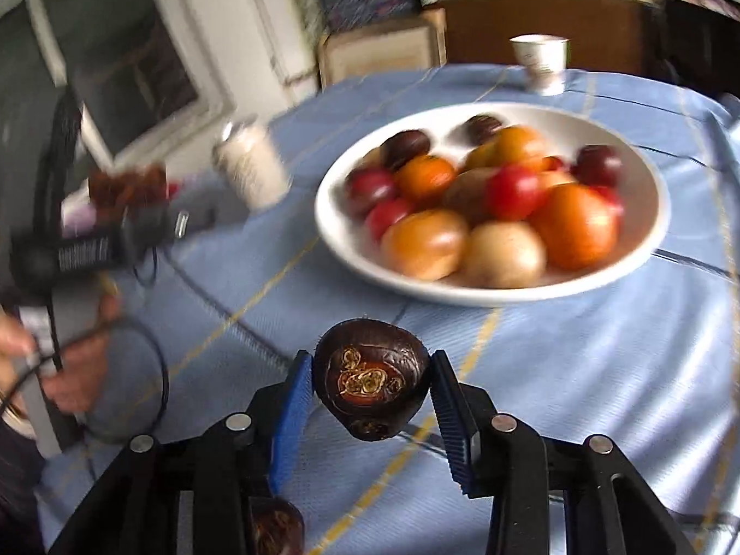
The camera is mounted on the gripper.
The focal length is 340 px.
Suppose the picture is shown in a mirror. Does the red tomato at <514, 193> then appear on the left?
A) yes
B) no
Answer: A
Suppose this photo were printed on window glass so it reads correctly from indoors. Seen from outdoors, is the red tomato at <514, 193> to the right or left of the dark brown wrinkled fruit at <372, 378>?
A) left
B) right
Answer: A
